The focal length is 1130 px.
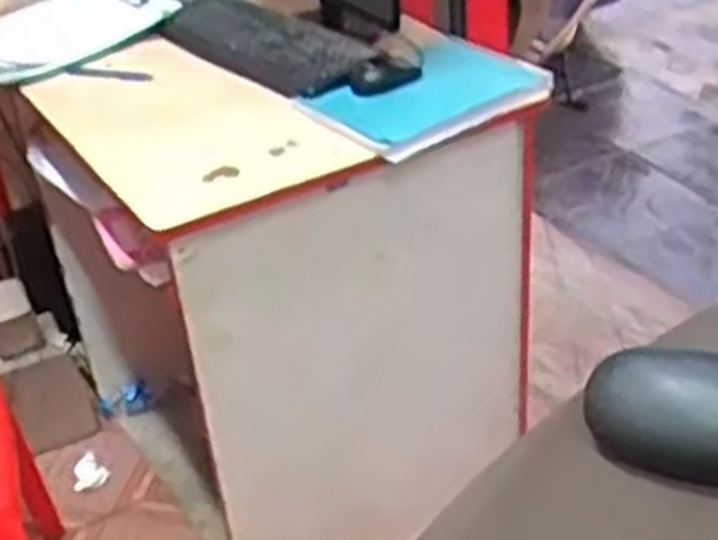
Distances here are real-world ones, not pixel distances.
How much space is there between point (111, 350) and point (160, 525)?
0.409 m

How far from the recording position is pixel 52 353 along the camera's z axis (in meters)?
2.131

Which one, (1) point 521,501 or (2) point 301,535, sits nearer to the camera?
(1) point 521,501

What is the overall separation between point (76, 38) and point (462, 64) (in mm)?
671

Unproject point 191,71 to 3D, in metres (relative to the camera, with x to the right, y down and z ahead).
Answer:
(-0.251, -0.295, 1.740)

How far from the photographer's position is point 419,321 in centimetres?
163.6

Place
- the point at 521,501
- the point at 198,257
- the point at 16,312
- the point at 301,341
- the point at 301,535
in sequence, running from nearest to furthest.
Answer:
the point at 521,501 → the point at 198,257 → the point at 301,341 → the point at 301,535 → the point at 16,312

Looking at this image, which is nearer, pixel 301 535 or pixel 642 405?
pixel 642 405

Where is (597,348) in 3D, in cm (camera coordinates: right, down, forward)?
(48.5, 16.0, 228.7)

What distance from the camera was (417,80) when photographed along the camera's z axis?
1624mm

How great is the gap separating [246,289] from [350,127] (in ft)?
0.820

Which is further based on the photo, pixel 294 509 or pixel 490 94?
pixel 294 509

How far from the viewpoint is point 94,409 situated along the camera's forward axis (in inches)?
88.32

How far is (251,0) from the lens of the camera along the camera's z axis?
196.6 cm

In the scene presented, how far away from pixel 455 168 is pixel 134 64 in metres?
0.564

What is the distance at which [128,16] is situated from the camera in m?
1.939

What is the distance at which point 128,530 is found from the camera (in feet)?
6.362

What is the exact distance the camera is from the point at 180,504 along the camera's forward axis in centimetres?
200.9

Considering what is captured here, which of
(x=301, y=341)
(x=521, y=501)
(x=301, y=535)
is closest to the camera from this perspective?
(x=521, y=501)

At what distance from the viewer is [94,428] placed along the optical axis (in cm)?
220.4

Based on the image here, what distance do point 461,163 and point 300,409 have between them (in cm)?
42.5

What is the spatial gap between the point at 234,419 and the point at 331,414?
0.506 feet

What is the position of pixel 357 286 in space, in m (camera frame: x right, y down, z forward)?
(-0.002, 0.023, 1.547)
